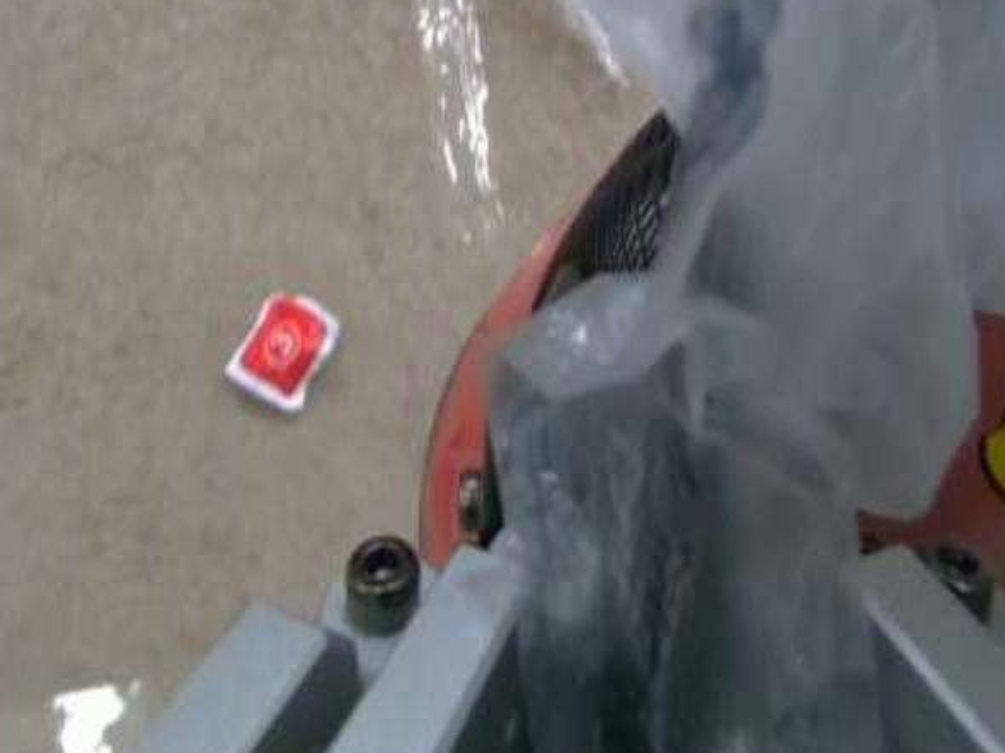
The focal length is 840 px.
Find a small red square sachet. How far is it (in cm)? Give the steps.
Location: (290, 338)
Endpoints: (251, 330), (319, 366)
Span in pixels = sqrt((319 - 251)**2 + (366 - 330)**2) = 77 px
True span ~ 4.1 cm
Distance = focal length * true span / span in pixels = 840 * 4.1 / 77 = 44.7 cm
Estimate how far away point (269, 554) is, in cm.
44.5
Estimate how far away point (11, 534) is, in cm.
41.8
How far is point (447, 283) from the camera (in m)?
0.520
